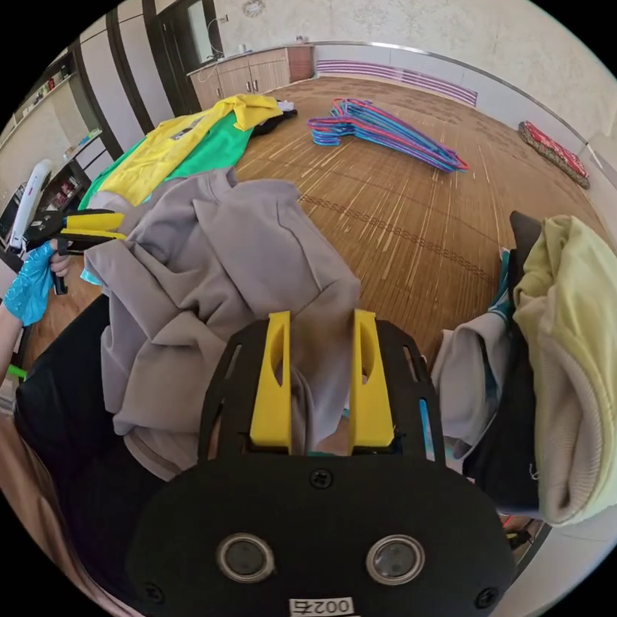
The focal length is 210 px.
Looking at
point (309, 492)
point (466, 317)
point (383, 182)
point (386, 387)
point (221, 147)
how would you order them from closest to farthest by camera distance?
point (309, 492)
point (386, 387)
point (466, 317)
point (383, 182)
point (221, 147)

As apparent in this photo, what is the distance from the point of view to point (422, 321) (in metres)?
0.219

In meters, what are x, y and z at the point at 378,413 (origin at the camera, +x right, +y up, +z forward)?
(0.024, -0.036, 0.064)

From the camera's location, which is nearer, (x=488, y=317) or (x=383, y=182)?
(x=488, y=317)

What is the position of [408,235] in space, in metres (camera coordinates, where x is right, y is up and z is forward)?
(0.145, 0.108, 0.275)

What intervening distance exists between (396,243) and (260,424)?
280 mm

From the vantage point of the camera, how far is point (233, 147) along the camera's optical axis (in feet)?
1.359

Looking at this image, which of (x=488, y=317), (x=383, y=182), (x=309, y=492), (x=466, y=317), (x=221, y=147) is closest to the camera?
(x=309, y=492)

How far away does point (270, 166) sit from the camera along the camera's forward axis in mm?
381

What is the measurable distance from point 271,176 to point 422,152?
1.074 ft

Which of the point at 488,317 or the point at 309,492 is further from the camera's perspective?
the point at 488,317

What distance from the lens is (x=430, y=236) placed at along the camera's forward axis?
27.4 cm

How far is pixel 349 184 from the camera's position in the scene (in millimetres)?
334

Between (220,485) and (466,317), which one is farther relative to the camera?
(466,317)

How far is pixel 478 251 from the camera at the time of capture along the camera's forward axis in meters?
0.261

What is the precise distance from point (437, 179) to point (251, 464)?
0.526 meters

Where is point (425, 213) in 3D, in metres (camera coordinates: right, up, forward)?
(0.191, 0.160, 0.297)

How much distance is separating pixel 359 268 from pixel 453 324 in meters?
0.135

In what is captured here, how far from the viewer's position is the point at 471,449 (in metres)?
0.140

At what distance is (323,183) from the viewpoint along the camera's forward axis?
13.28 inches

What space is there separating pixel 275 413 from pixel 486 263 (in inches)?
13.99

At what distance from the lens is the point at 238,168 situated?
390 mm

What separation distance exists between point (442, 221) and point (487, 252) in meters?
0.092
